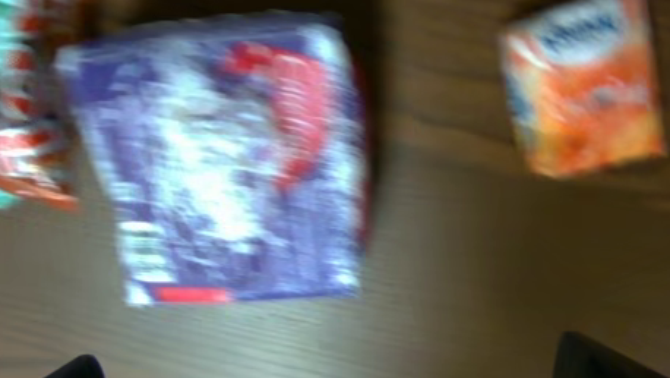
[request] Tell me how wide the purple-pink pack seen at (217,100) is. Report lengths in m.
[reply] About 0.117 meters
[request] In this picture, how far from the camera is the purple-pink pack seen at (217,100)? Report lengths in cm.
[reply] About 18.9 centimeters
